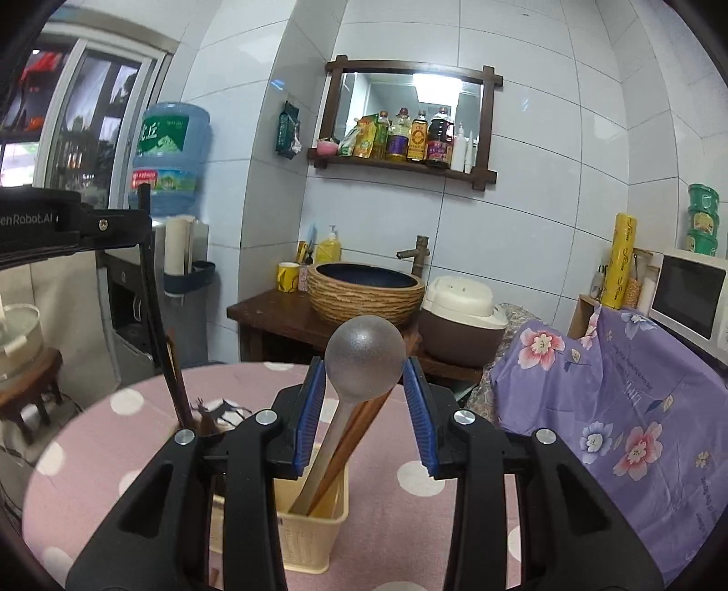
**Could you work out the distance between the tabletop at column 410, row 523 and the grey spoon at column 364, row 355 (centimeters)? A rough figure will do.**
29 centimeters

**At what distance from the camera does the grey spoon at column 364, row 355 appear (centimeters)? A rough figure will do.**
12 centimeters

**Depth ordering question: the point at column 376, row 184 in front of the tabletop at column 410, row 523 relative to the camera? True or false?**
false

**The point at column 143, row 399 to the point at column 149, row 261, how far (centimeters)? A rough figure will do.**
38 centimeters

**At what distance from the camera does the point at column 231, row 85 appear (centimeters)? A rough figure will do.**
72 centimeters

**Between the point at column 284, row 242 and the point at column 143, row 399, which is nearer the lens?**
the point at column 143, row 399

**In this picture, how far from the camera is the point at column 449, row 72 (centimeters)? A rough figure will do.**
84 centimeters

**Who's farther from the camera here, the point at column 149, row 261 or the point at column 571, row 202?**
the point at column 571, row 202

